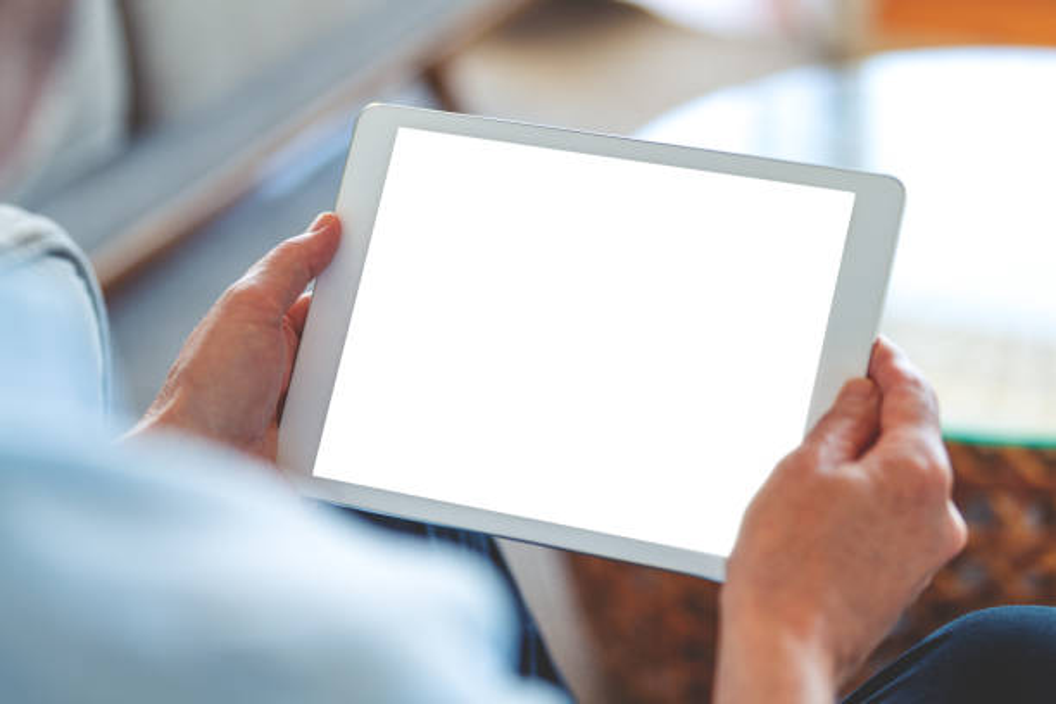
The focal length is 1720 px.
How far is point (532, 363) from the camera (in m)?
0.743
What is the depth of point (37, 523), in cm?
48.8
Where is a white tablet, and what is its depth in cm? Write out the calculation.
Position in the image: (580, 333)
Edge pixels: (295, 370), (880, 297)
Span in the image = √((880 - 295)² + (370 - 297)²) = 590 px
Actual span ≈ 25.3 cm
Distance = focal length × actual span / span in the image = 1720 × 25.3 / 590 = 73.8 cm
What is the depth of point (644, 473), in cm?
72.3
